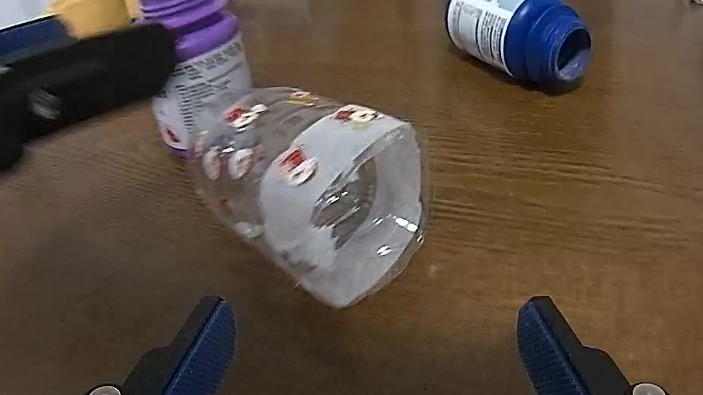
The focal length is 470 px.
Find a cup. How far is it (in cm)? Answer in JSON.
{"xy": [323, 193], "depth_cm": 14.0}
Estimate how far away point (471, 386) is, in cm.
14.6
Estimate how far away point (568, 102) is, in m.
0.286
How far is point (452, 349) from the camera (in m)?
0.158
